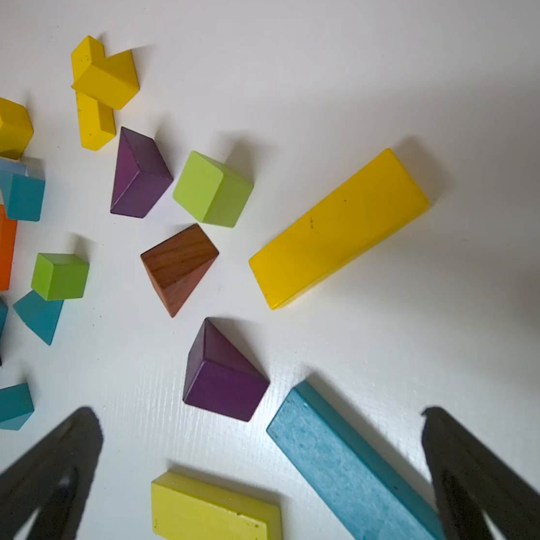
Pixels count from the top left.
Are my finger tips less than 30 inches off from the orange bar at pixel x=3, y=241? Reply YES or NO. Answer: YES.
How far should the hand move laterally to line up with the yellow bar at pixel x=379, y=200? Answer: 2.1 inches to the right.
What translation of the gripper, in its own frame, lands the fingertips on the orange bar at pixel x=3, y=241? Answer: 10.9 inches to the left, 2.7 inches down, 9.9 inches forward.
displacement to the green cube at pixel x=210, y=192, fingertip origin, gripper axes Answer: 1.0 inches to the left, 1.2 inches up, 4.2 inches forward.
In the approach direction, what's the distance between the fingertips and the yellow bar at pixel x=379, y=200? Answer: About 3.0 inches.
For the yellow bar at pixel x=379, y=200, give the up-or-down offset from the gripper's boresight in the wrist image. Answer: 1.5 inches up.
